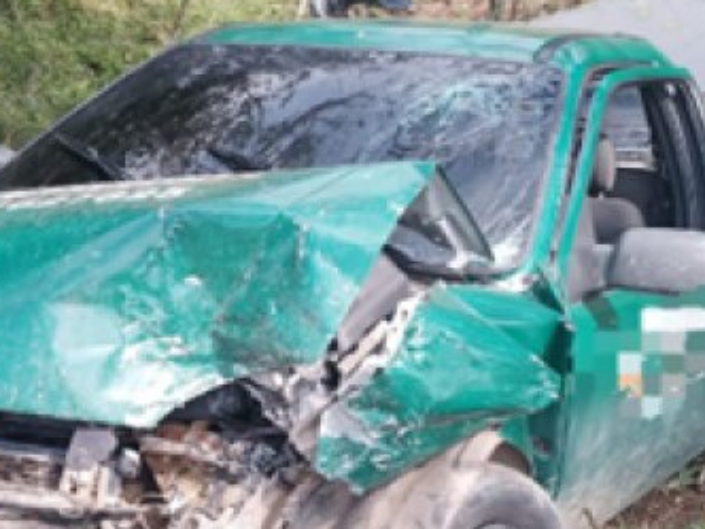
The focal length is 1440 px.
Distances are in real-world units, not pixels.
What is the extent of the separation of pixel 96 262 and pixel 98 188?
0.60 meters

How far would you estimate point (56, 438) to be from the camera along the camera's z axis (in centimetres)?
286

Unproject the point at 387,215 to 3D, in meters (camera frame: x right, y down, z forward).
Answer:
(0.07, -0.10, 2.99)

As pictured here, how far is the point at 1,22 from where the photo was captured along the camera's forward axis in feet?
42.6

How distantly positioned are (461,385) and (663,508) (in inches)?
84.3

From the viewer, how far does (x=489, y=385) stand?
308cm

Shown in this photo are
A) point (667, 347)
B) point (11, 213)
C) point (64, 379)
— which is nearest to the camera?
point (64, 379)

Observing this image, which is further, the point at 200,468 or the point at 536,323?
the point at 536,323

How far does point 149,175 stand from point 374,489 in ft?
4.36

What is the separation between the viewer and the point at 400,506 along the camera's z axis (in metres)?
3.06

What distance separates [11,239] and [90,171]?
3.27ft

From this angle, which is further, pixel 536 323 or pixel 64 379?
pixel 536 323

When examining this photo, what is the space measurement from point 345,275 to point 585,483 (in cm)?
127

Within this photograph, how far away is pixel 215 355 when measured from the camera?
278cm

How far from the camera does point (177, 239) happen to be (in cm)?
298

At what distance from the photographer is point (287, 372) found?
2.79 meters

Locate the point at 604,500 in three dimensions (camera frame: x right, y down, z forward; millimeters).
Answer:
(701, 657, 4037)

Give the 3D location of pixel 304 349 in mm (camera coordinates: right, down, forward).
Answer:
(-92, 163, 2758)

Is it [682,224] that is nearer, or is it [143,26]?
[682,224]

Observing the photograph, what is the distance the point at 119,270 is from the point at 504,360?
0.86 m

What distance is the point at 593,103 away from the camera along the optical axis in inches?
157

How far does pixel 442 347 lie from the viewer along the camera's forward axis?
3.02 metres

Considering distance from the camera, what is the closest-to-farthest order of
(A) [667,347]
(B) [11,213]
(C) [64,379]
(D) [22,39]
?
(C) [64,379] < (B) [11,213] < (A) [667,347] < (D) [22,39]
